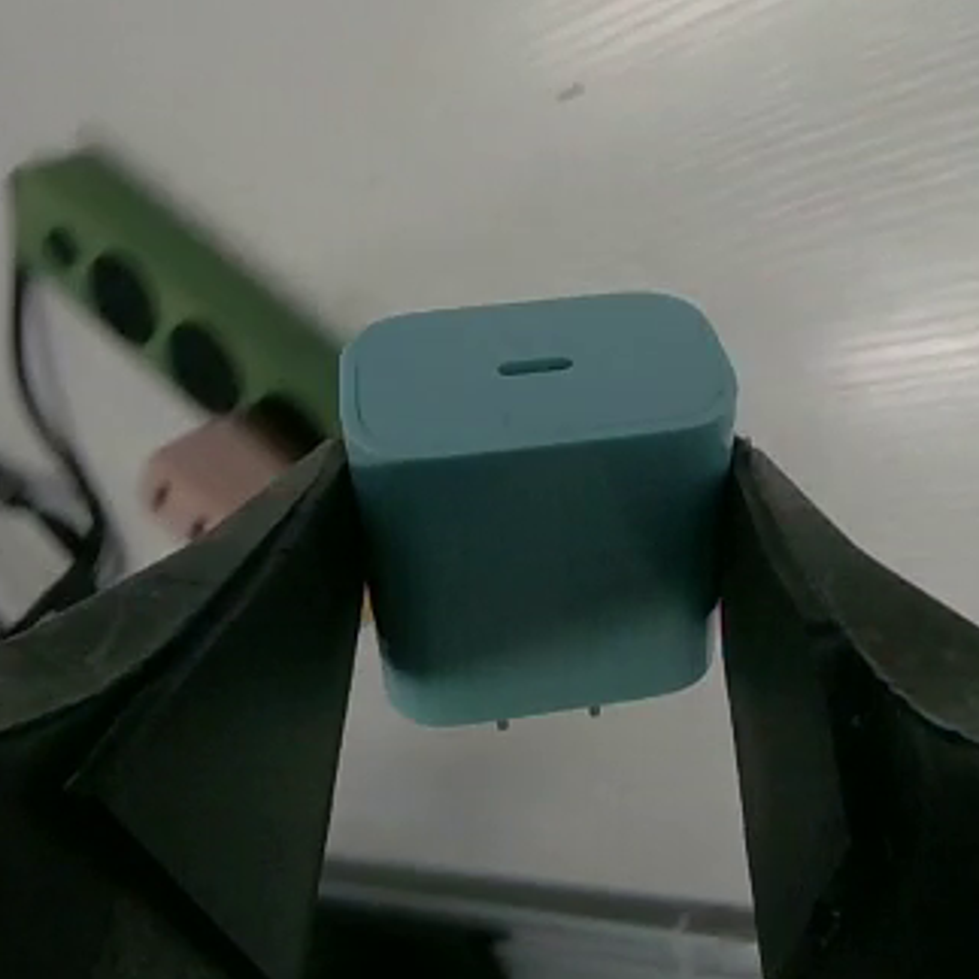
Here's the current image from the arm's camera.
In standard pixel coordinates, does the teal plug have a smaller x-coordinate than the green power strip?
No.

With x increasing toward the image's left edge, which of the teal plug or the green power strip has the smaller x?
The teal plug.

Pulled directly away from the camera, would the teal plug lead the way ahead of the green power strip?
No.

